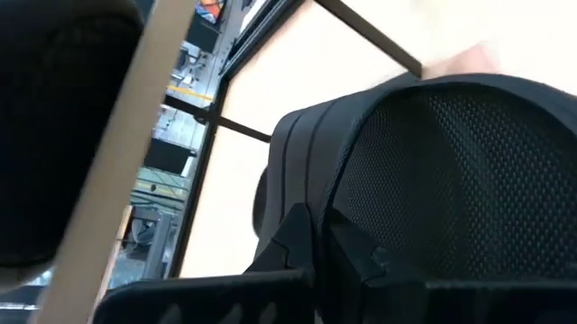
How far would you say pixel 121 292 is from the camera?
3.5 centimetres

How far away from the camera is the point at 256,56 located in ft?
1.62

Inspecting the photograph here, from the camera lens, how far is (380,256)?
6.8 centimetres

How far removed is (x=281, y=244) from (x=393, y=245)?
0.06 metres

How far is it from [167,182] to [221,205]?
283.1cm

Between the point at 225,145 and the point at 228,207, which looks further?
the point at 225,145

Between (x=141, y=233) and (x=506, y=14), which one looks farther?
(x=141, y=233)

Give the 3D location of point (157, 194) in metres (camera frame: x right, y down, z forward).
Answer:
(-1.316, 0.292, 2.864)

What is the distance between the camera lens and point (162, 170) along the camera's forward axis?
2954 mm

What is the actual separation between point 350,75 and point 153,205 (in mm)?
2926

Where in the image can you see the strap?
[388,43]

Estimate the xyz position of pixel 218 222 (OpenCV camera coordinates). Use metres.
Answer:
(-0.099, 0.079, 0.401)

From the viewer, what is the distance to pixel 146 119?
10.4 centimetres

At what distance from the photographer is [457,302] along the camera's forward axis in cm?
3.6

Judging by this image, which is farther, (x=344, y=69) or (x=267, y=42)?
(x=267, y=42)

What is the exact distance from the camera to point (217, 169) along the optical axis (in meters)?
0.47

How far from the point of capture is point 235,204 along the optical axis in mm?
368

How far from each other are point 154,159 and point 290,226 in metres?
3.16
